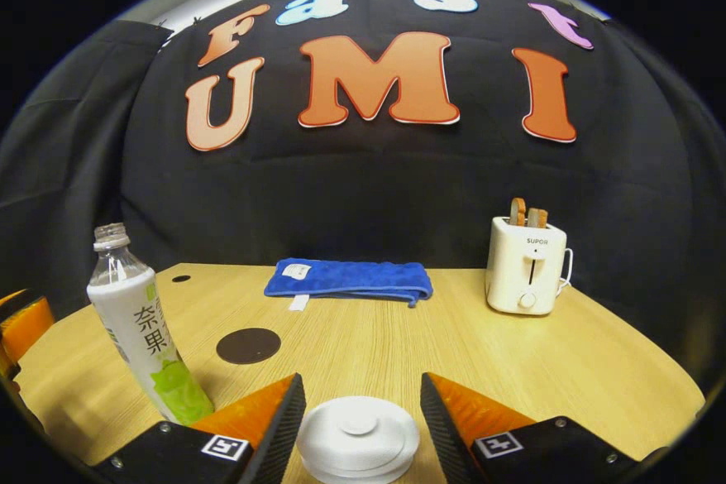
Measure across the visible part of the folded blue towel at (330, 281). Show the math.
True size ≈ 36.8 cm
Edge pixels: (270, 279), (432, 286)
Apparent size = √((432 − 270)² + (286 − 279)²) = 162 px
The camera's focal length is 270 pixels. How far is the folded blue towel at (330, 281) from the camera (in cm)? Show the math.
Distance = focal length × true size ÷ apparent size = 270 × 36.8 ÷ 162 = 61.3 cm
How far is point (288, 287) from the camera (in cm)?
56.6
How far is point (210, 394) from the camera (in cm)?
23.7
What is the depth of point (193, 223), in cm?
74.2
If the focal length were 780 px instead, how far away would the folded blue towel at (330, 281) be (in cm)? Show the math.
Distance = focal length × true size ÷ apparent size = 780 × 36.8 ÷ 162 = 177.2 cm
